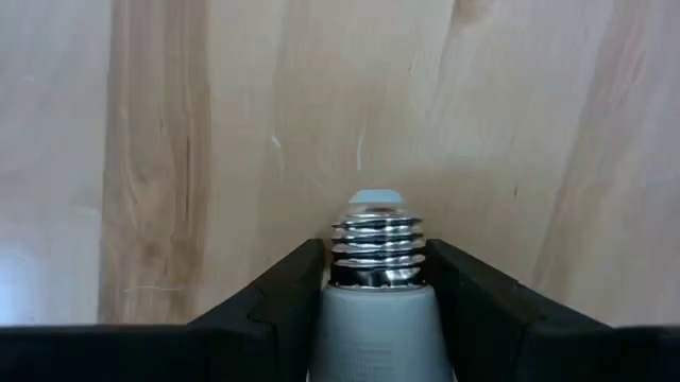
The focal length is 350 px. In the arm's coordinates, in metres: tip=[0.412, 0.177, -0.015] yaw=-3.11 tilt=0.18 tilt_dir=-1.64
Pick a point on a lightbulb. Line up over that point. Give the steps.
Lightbulb: pixel (374, 278)
Spot straight below the gripper: (374, 254)
Error right in the picture ≈ -0.003 m
Error up in the picture ≈ 0.003 m
Picture right, in the arm's axes = (cos(yaw), sin(yaw)) = (cos(-3.11), sin(-3.11)) = (-1.000, -0.032)
Picture up, in the arm's axes = (-sin(yaw), cos(yaw)) = (0.032, -1.000)
Move = error right × picture right + error up × picture up = -0.003 × (-1.000, -0.032) + 0.003 × (0.032, -1.000) = (0.003, -0.003) m
Target = tip + move = (0.412, 0.177) + (0.003, -0.003) = (0.415, 0.174) m
Length of the move = √(0.003² + (-0.003)²) = 0.004 m
Already lined up (within 0.02 m)? 0.004 < 0.02, so yes
